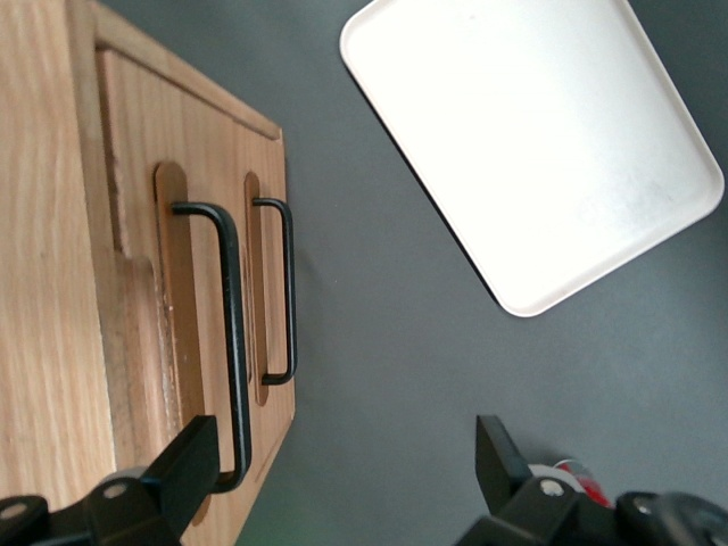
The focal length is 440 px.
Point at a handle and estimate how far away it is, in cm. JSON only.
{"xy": [262, 201], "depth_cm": 37.9}
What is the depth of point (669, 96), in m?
0.461
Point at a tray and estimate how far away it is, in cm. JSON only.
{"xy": [539, 120], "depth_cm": 47.5}
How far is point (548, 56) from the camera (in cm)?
46.3
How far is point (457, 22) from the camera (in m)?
0.463
